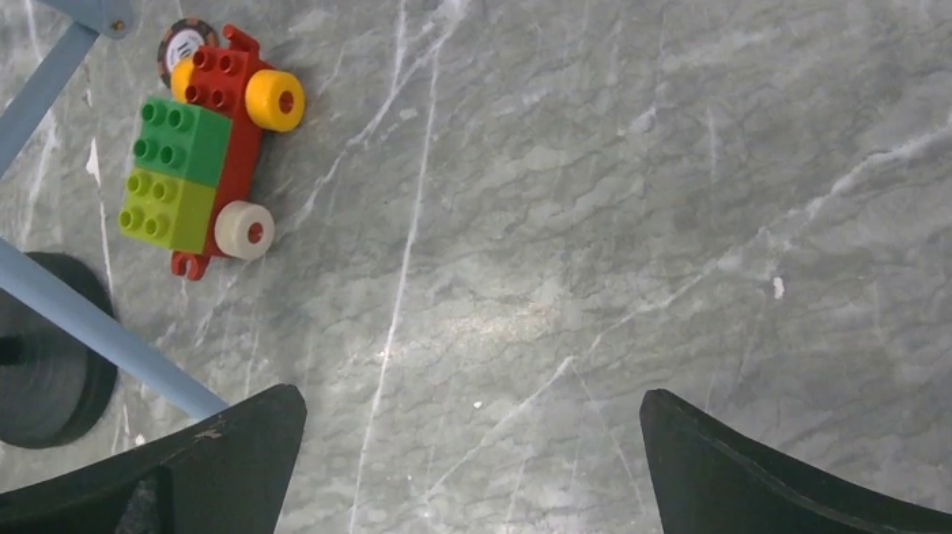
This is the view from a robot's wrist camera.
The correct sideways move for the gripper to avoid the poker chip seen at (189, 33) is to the right.
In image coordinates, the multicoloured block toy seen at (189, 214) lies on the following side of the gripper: left.
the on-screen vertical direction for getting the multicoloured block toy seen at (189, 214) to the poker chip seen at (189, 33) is up
